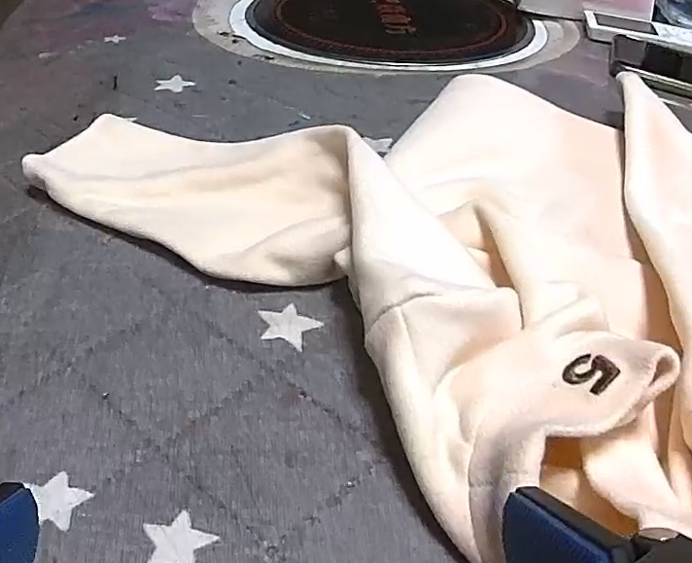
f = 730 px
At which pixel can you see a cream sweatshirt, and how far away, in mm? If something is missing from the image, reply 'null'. (608, 255), 296 mm
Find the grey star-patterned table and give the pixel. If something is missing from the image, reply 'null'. (93, 371)
